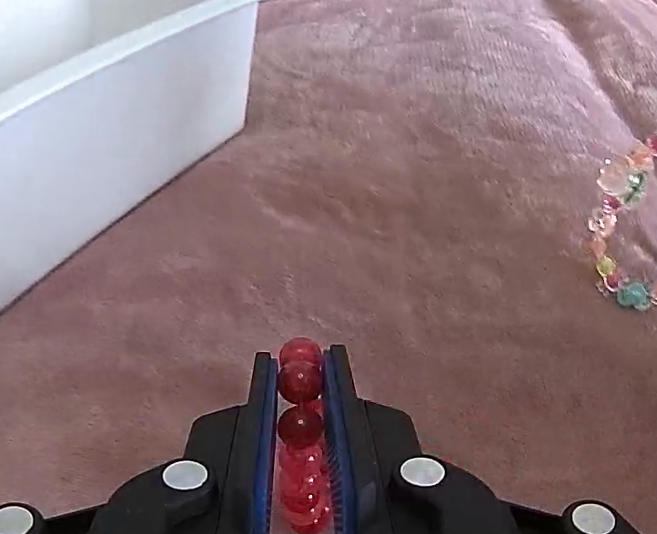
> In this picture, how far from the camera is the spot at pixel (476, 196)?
Roughly 0.286 metres.
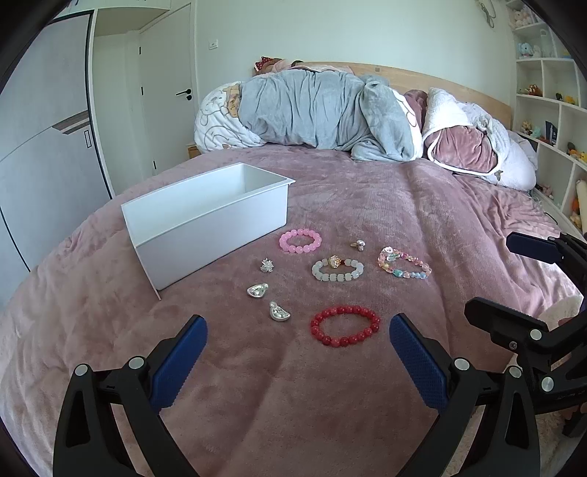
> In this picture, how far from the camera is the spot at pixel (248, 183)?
Roughly 0.500 metres.
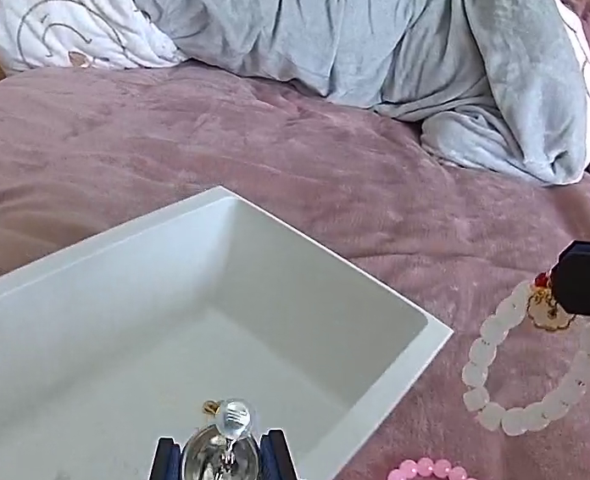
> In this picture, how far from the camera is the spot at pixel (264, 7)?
Roughly 0.810 metres.
